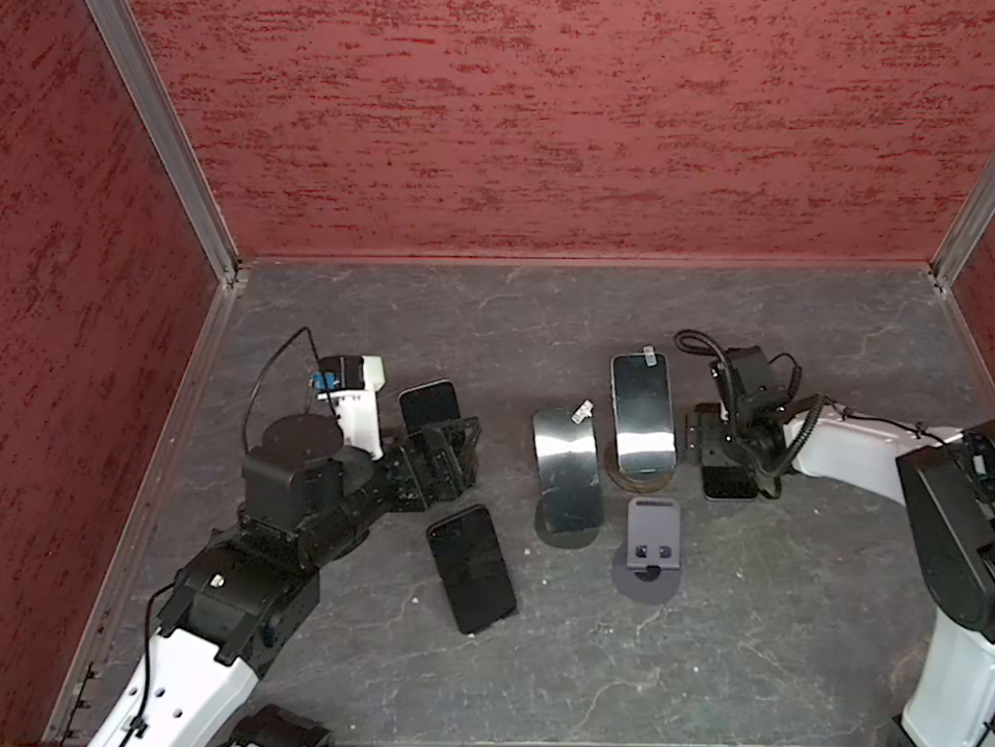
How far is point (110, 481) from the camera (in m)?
0.959
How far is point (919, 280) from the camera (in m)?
1.223
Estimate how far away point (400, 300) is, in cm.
119.1
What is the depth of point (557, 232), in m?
1.222
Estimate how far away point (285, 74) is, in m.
1.001
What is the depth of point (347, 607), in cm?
88.2
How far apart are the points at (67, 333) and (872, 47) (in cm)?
104.9
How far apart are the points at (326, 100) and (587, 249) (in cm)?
46.4
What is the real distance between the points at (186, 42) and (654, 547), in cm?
86.1
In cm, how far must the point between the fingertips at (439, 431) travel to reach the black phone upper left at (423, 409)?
17.7
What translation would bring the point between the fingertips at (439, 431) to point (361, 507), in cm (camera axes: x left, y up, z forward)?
4.4, -4.5, -12.8
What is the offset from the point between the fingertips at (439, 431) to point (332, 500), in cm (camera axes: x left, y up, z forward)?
5.3, -3.0, -17.7
